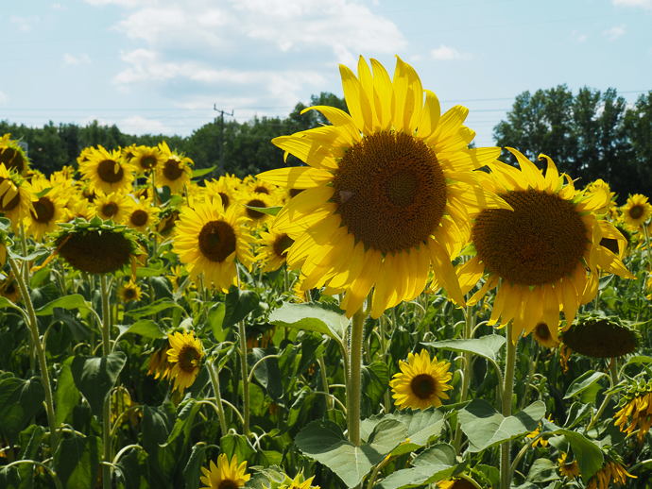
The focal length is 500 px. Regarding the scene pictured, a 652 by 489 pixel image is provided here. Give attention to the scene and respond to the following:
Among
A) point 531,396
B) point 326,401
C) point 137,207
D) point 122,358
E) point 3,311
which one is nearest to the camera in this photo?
point 122,358

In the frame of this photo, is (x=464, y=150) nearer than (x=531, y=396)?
Yes

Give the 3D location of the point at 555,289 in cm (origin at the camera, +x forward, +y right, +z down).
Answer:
(169, 77, 15)

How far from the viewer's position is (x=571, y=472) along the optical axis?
255 centimetres

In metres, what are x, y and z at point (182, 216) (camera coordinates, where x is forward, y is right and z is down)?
(3.26, -0.93, -0.18)

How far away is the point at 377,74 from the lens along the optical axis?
1319mm

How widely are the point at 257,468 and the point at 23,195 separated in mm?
2766

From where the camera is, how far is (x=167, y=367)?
3129 mm

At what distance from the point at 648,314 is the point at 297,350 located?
385cm

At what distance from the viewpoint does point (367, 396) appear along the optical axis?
9.12ft

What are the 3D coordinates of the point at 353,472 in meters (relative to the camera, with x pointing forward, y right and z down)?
(1.17, 0.07, 0.53)

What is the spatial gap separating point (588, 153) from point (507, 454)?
60.8 m

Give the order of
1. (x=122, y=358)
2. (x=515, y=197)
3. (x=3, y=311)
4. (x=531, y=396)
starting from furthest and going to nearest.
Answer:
(x=3, y=311) → (x=531, y=396) → (x=122, y=358) → (x=515, y=197)

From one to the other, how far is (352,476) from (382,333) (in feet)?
7.70

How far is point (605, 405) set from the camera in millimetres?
2414

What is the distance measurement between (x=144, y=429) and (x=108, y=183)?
4.77 metres

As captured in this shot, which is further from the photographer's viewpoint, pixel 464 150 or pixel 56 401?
pixel 56 401

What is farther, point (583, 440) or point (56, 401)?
point (56, 401)

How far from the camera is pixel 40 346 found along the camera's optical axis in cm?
267

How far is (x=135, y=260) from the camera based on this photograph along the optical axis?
297 cm

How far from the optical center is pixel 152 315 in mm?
4637

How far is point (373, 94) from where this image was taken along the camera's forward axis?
4.34 feet

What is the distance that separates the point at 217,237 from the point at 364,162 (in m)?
2.00
